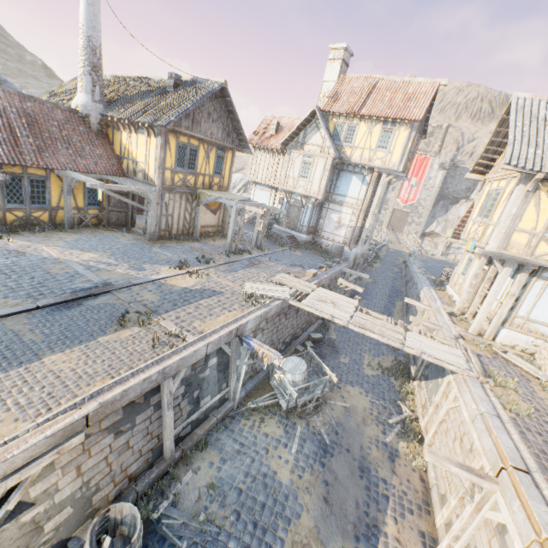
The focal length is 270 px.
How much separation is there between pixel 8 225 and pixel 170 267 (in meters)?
7.16

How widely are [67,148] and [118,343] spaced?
12055 mm

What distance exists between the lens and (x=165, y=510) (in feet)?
22.1

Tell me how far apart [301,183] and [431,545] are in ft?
66.4

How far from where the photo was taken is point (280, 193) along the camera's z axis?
81.1ft

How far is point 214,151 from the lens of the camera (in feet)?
55.6

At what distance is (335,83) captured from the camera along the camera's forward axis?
20906 millimetres

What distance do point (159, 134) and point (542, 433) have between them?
60.3ft

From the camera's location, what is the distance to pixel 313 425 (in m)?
10.2

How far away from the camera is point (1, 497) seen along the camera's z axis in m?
4.45

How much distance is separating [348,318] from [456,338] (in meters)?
5.24

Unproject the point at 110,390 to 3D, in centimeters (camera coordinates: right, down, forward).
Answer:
(-342, 244, 572)

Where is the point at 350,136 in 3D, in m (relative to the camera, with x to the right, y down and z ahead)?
(5.44, -9.75, 19.44)

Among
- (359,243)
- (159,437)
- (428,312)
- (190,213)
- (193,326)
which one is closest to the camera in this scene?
(159,437)

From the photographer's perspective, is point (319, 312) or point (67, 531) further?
point (319, 312)

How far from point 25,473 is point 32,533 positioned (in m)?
1.61

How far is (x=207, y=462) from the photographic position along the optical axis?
805cm

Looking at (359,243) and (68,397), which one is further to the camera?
(359,243)

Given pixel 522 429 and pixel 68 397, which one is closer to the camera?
pixel 68 397

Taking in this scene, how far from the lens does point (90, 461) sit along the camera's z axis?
568 cm

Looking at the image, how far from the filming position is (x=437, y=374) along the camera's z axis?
452 inches

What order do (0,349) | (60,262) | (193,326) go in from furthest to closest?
(60,262) > (193,326) > (0,349)

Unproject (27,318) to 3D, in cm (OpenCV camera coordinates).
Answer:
(-653, 119, 727)
